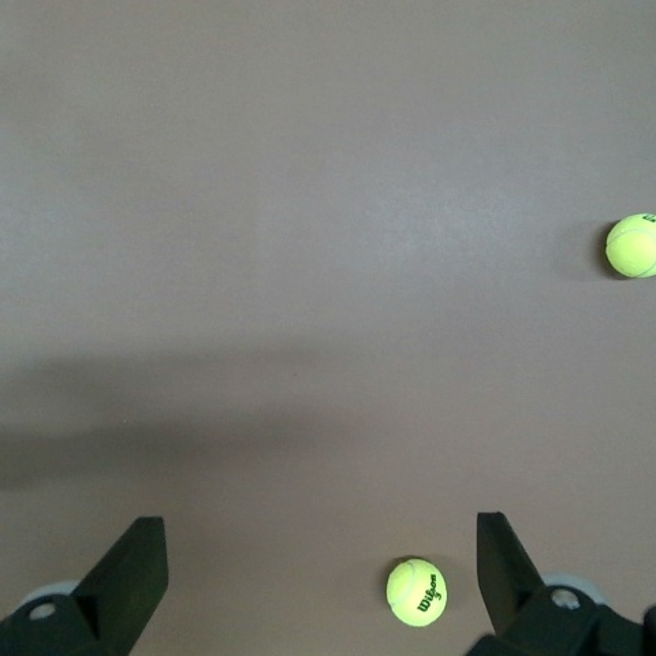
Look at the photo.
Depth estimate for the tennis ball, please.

approximately 57.5 centimeters

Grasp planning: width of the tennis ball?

approximately 6.8 centimeters

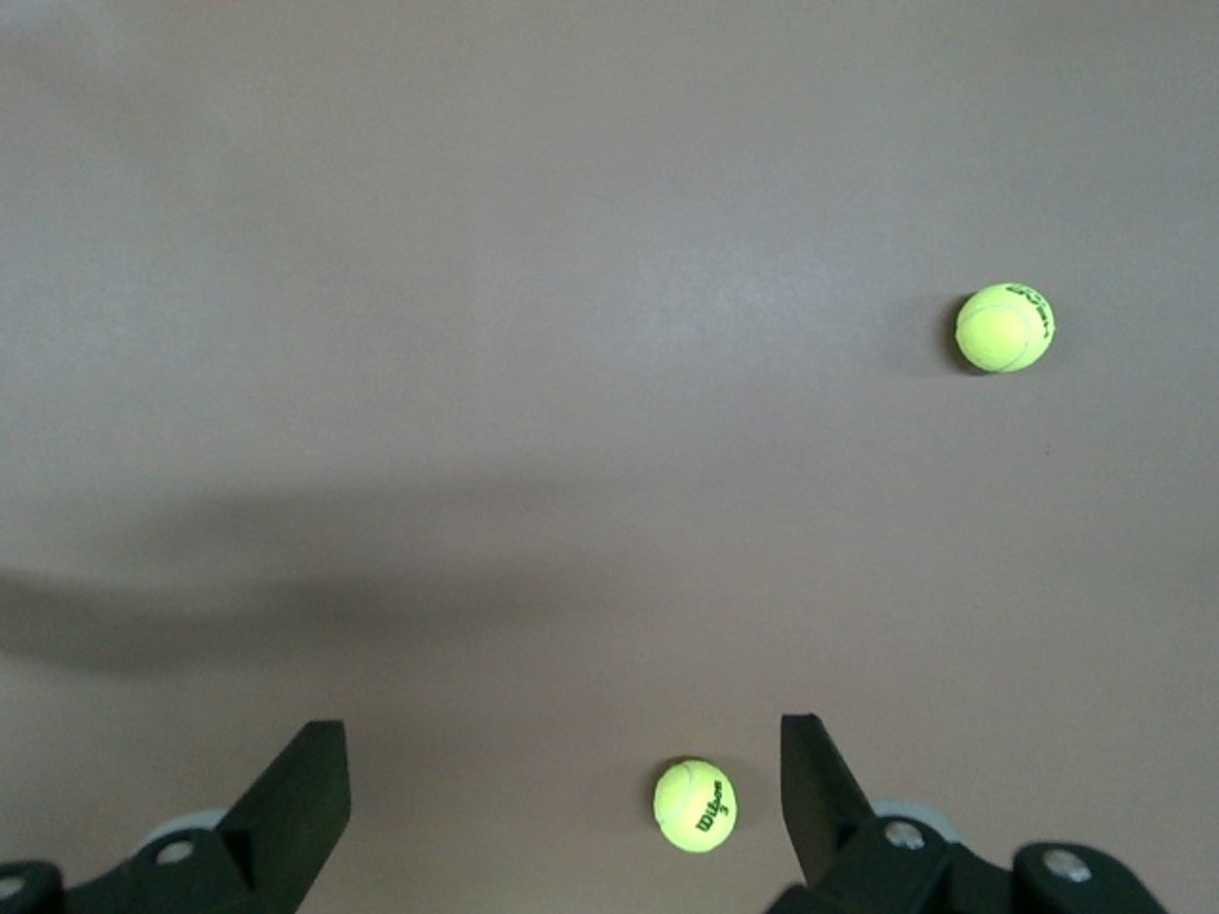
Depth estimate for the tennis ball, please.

approximately 58.3 centimeters

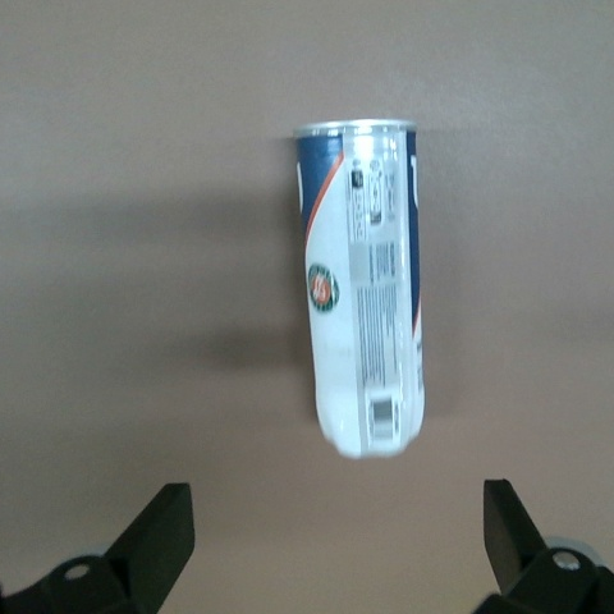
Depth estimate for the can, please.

approximately 29.6 centimeters

